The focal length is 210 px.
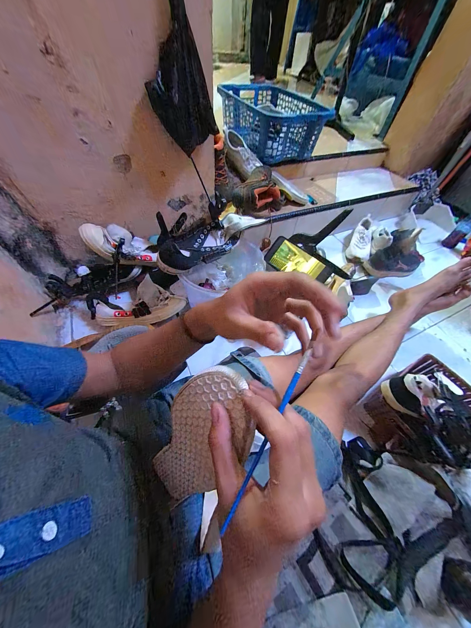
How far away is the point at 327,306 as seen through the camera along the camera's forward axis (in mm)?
160

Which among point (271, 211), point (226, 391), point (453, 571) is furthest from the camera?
point (271, 211)

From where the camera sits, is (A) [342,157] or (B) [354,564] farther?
(A) [342,157]

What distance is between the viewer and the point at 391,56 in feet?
4.139

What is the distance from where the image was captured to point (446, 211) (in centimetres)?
116.5

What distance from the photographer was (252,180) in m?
0.773

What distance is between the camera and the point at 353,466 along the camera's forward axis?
479mm

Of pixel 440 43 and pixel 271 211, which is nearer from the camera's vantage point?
pixel 271 211

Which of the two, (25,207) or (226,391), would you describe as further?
(25,207)

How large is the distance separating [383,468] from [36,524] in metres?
0.591

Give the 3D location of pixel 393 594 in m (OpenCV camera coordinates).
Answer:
(0.273, 0.486, 0.363)

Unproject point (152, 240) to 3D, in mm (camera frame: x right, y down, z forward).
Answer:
(-302, -267, 762)

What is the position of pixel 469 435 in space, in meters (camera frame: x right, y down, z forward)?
(0.515, 0.267, 0.461)

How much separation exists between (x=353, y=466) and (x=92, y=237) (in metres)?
0.873

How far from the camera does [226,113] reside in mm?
1041

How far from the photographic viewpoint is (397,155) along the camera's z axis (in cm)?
129.3

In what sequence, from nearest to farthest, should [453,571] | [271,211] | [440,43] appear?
[453,571], [271,211], [440,43]

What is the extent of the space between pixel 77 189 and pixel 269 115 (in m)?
0.839

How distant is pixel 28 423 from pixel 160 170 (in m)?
0.756

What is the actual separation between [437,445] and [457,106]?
1618mm

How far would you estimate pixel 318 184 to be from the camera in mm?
1062

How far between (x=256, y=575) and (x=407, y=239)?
1087 mm

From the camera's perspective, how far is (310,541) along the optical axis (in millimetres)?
405
